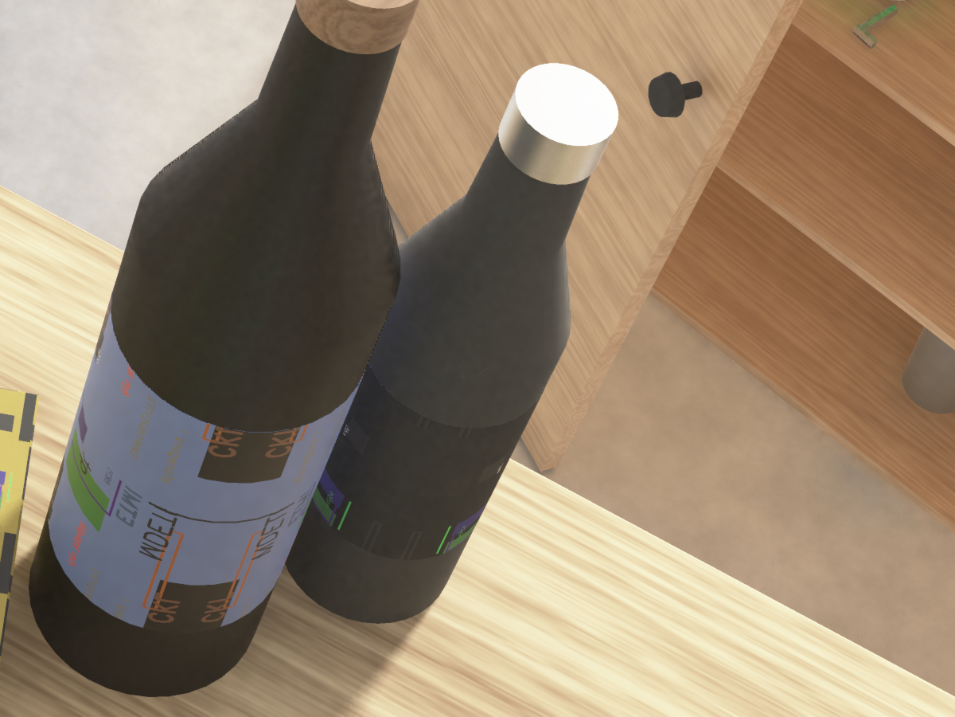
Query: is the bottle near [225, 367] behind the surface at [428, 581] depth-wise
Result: no
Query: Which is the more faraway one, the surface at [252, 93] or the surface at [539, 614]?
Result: surface at [252, 93]
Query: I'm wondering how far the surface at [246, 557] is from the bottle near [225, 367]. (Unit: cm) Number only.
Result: 10
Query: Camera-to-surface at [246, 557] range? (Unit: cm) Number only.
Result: 89
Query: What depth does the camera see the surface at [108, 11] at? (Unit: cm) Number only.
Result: 221
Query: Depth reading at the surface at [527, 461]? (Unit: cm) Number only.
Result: 207
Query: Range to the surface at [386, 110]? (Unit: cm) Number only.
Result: 214
